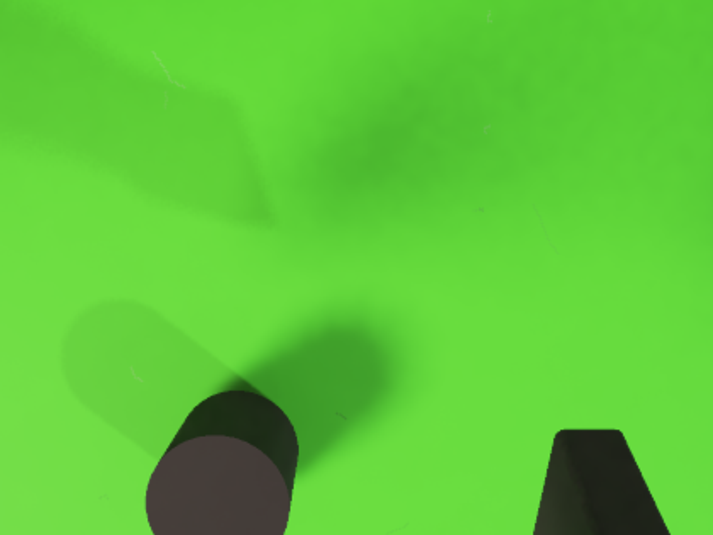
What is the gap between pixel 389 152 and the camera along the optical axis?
14.8 cm

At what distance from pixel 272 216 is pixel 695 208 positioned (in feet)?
0.267

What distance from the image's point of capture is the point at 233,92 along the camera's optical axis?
14.6 cm

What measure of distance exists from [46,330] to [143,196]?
0.034 meters

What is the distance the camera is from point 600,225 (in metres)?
0.150

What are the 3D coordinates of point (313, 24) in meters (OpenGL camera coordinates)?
(-0.008, 0.047, -0.144)

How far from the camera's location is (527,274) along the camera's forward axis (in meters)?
0.151

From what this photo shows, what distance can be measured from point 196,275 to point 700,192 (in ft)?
0.325

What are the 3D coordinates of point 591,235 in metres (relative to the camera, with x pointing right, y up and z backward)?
(0.045, 0.006, -0.151)

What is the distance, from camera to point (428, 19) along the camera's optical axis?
0.145m

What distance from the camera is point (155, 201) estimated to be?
0.485 ft

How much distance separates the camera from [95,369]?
0.152 m

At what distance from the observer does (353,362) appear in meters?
0.153
